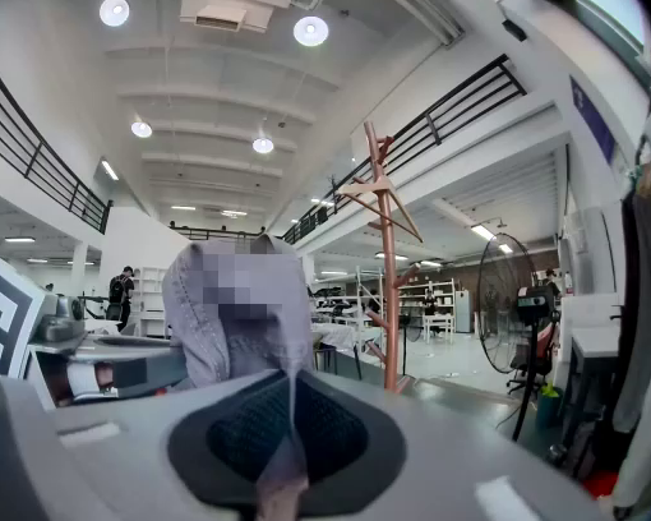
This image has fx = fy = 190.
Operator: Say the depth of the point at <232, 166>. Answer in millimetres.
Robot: About 5516 millimetres from the camera.
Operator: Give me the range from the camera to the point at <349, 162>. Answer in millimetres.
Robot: Roughly 4539 millimetres.
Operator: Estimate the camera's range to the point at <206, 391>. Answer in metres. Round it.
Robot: Approximately 0.06 metres.
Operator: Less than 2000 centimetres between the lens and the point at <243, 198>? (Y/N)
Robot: Y
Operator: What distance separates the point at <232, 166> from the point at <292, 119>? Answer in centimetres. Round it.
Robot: They're about 248 centimetres apart.
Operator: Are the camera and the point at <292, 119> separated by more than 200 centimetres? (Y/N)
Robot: Y
